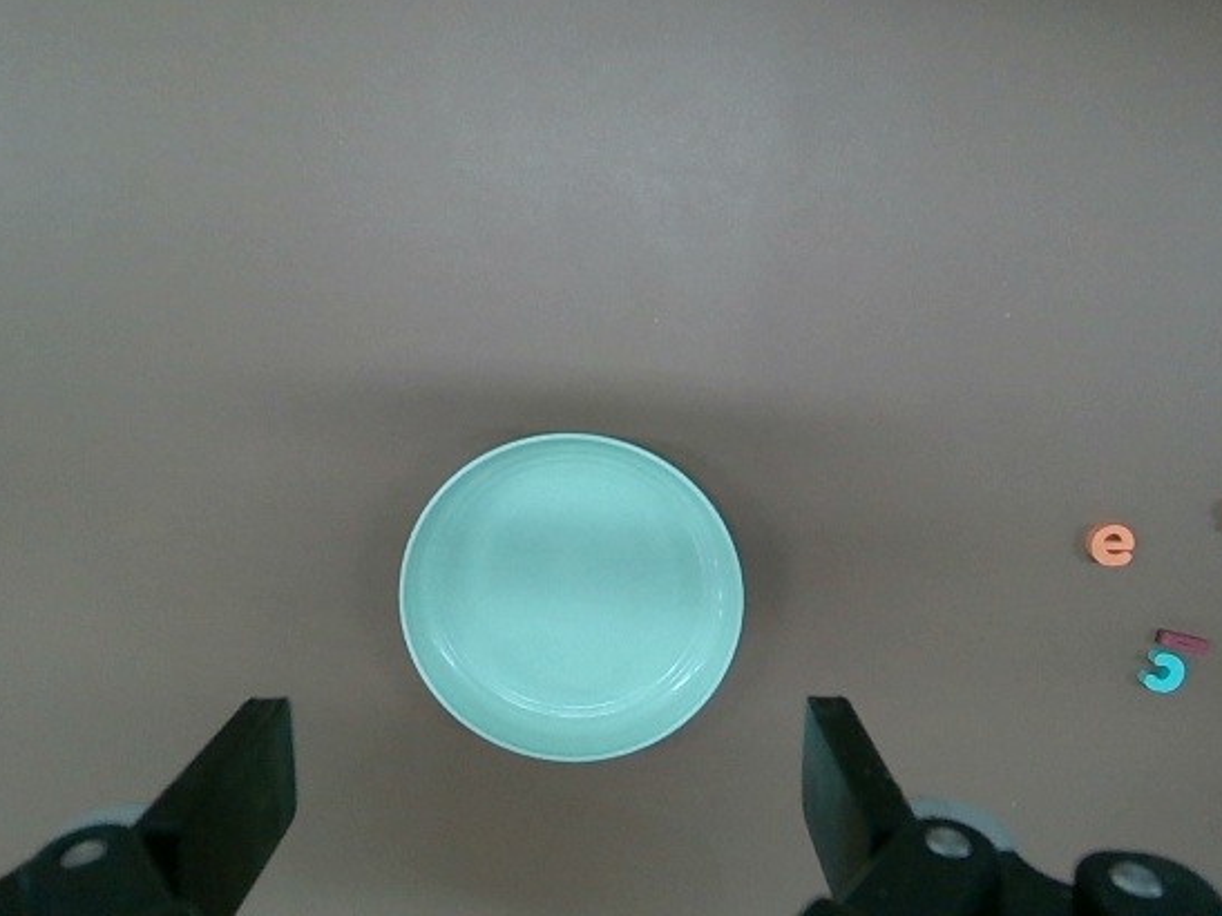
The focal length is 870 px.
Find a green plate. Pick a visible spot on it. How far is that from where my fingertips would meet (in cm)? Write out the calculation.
Where the fingertips would meet: pixel (551, 716), depth ≈ 16.4 cm
Green plate: pixel (570, 579), depth ≈ 51.7 cm
Ahead = object depth − fingertip depth = 51.7 − 16.4 = 35.3 cm
Right of the fingertips ≈ -1.0 cm
Down from the fingertips ≈ 5.1 cm
Distance = √(ahead² + right² + down²) = √(35.3² + (-1.0)² + 5.1²) = 35.7 cm
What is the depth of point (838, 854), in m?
0.13
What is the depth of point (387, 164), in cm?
48.9
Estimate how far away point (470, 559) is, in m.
0.52
